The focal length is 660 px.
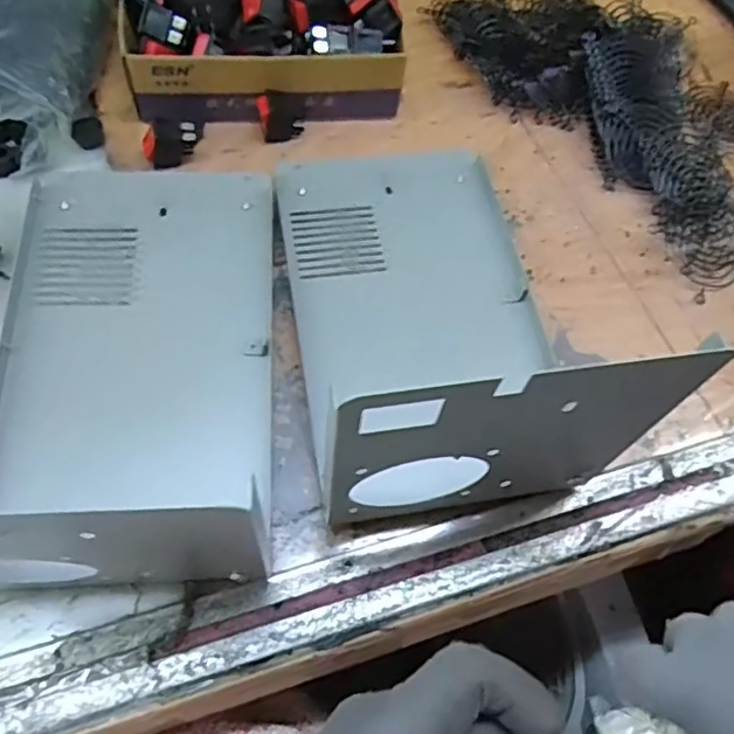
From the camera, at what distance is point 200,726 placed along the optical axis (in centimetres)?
39.3

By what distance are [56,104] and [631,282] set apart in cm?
43.0

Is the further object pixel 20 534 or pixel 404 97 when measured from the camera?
pixel 404 97

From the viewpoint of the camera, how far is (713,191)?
0.50m

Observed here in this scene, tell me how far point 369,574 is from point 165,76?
378mm

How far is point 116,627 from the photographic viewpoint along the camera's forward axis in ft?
1.12

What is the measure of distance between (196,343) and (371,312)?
0.11 m

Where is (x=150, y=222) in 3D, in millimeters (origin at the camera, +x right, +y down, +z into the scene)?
(-144, -96, 438)

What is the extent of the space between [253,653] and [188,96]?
0.40 metres

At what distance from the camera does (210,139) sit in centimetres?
51.7

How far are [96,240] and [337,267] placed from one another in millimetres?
158

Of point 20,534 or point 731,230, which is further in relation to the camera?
point 731,230

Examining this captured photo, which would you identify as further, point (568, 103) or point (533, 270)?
point (568, 103)

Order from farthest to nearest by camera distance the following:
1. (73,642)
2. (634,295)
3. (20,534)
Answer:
(634,295) → (73,642) → (20,534)

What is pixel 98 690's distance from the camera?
0.33 metres

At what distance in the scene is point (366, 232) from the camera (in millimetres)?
464

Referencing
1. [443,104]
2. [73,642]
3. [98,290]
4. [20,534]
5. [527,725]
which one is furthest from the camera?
[443,104]

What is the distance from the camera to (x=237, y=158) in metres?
0.52

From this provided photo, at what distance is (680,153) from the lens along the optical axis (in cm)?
51.1

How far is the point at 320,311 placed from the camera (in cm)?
42.5

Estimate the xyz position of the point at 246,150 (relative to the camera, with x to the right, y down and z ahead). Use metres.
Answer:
(-0.095, -0.171, 0.519)

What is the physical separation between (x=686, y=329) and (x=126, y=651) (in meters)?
0.40

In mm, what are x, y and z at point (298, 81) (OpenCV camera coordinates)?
(-51, -213, 490)
